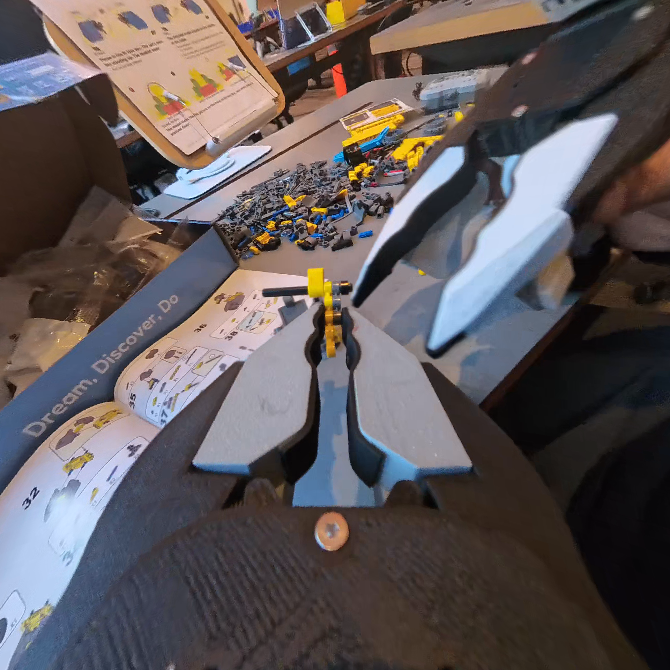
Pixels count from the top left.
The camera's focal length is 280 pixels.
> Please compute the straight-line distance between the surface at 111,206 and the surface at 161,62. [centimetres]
~31.5 cm
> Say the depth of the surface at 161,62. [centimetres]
~44.4 cm
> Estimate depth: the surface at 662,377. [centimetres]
~22.1 cm
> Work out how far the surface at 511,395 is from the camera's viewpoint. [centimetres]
~29.4 cm
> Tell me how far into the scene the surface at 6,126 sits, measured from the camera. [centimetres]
~21.0 cm
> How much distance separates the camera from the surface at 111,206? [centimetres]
~31.4 cm
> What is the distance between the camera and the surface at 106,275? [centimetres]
~26.7 cm
